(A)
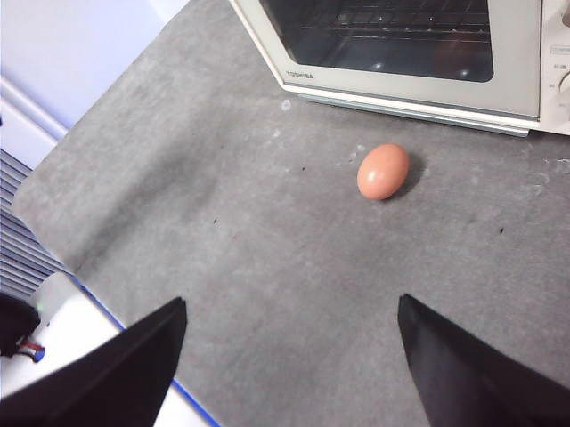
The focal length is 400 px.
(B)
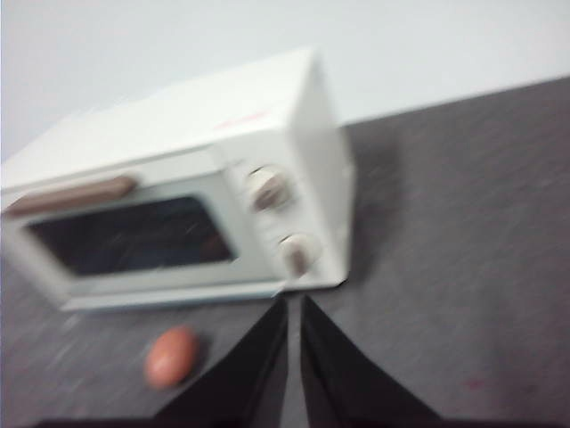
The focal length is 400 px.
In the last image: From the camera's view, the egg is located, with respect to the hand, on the left.
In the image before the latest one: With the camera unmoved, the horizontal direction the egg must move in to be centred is left.
